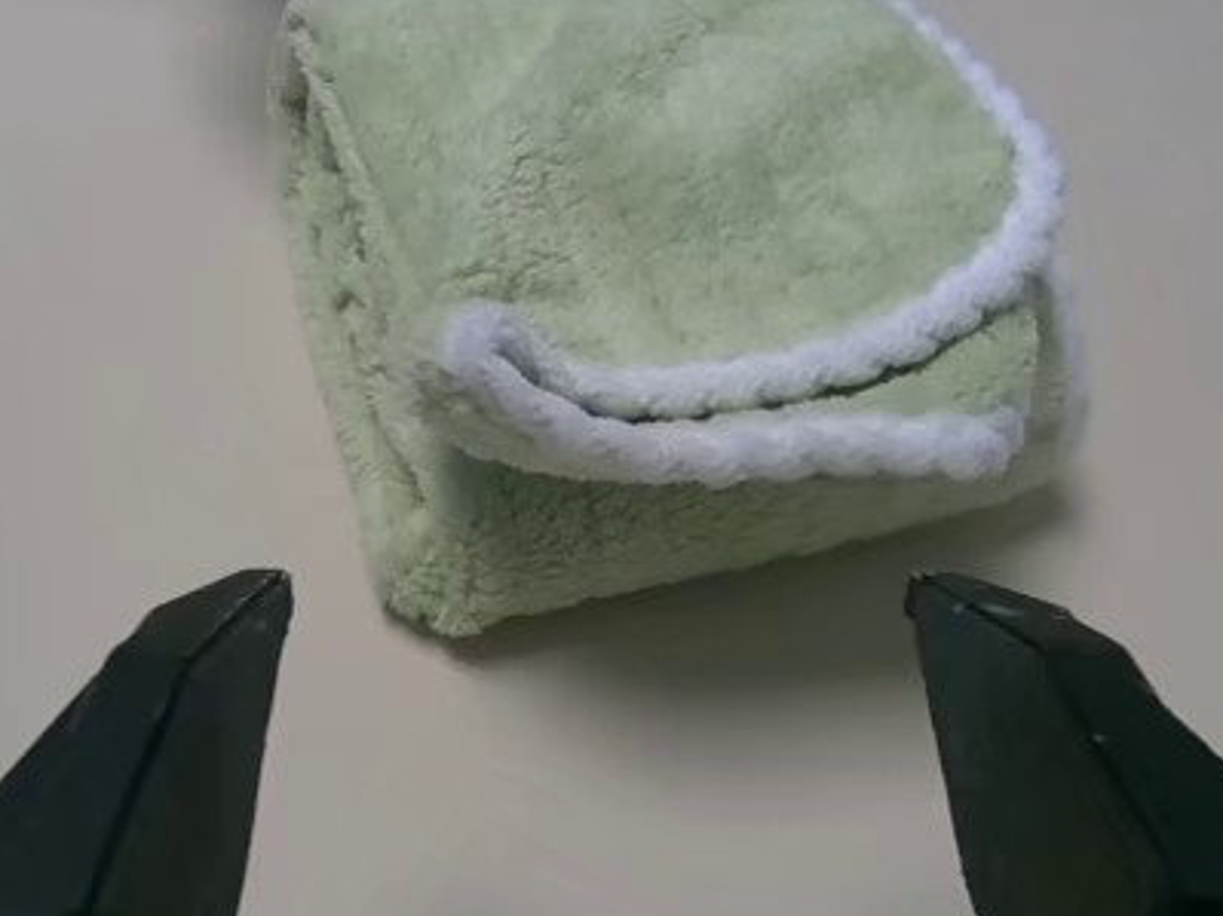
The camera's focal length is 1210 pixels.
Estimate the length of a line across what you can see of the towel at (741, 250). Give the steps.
Actual span: about 14.9 cm
Edge pixels: (308, 326), (1060, 195)
Span in the image = sqrt((1060 - 308)^2 + (326 - 195)^2) = 763 px
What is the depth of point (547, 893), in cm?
19.7
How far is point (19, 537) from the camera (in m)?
0.230
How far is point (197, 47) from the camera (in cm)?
33.5
